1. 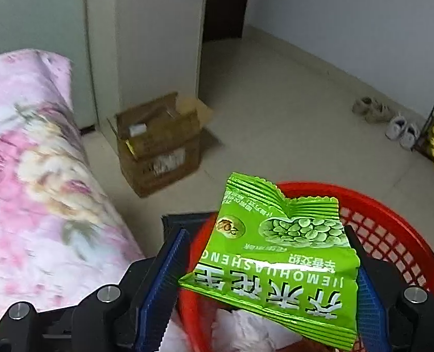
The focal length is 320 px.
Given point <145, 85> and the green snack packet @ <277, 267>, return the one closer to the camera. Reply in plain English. Of point <145, 85> and the green snack packet @ <277, 267>, the camera is closer to the green snack packet @ <277, 267>.
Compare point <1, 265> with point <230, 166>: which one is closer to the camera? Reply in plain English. Depth-wise, of point <1, 265> and point <230, 166>, the nearer is point <1, 265>.
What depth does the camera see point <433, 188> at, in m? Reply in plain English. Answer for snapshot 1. Point <433, 188> sits 1.210 m from the camera.
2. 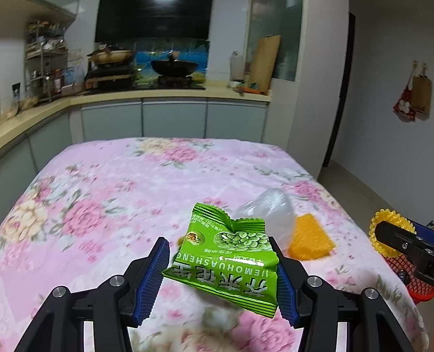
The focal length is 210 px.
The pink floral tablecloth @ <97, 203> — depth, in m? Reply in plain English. The photo places the pink floral tablecloth @ <97, 203> at a depth of 0.291 m.
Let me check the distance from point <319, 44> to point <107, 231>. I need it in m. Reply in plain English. From point <319, 44> to point <107, 231> it is 1.158 m.
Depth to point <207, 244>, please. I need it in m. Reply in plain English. Judging by eye, point <207, 244> is 0.098 m from the camera.
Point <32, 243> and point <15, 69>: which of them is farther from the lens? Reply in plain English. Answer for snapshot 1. When point <32, 243> and point <15, 69> are compared by camera distance, the farther is point <15, 69>.
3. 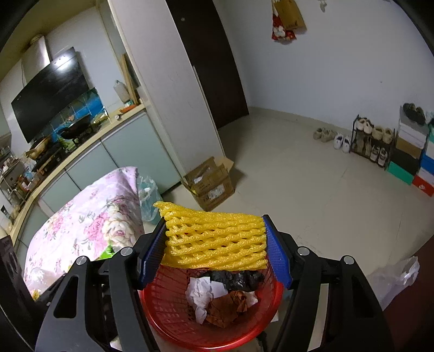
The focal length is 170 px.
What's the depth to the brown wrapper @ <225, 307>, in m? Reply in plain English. In this image, the depth of the brown wrapper @ <225, 307> is roughly 0.230 m.
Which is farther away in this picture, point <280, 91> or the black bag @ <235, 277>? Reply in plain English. Between point <280, 91> and the black bag @ <235, 277>, the greater distance from the camera belongs to point <280, 91>.
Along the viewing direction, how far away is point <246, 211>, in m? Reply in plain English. Along the camera's viewing axis, point <246, 211> is 1.043 m out.
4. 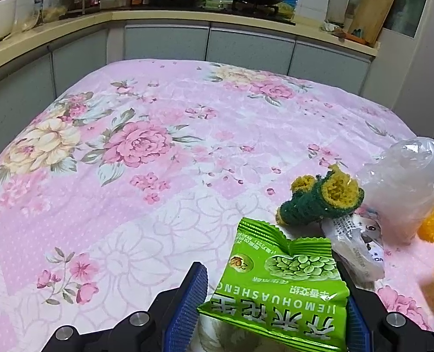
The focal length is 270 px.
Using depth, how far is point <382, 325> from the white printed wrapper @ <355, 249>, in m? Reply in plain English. The distance separating point <382, 325> and the white printed wrapper @ <355, 249> is roughly 0.100 m.
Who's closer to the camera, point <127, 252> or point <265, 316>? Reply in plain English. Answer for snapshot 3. Depth-wise, of point <127, 252> and point <265, 316>, the nearer is point <127, 252>.
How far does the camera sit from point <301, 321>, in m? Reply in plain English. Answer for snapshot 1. The z-distance from the camera to point <301, 321> is 0.089 m.
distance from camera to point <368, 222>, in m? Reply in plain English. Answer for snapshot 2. Point <368, 222> sits 1.385 m from the camera.
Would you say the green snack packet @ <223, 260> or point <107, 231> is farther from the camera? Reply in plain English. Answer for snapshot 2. Seen from the camera, of the green snack packet @ <223, 260> and point <107, 231> the further one is point <107, 231>.
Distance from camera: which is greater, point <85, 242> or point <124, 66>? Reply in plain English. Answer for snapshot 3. Between point <124, 66> and point <85, 242>, the one that lies farther from the camera is point <124, 66>.
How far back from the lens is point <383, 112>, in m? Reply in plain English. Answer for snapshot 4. The depth of point <383, 112> is 0.480 m.
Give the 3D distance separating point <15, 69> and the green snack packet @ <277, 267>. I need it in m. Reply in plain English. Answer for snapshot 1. The vector from point <15, 69> to the green snack packet @ <277, 267> has a length of 0.424 m.
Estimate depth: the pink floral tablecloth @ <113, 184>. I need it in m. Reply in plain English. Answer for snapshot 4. The camera sees the pink floral tablecloth @ <113, 184> at a depth of 0.224 m.
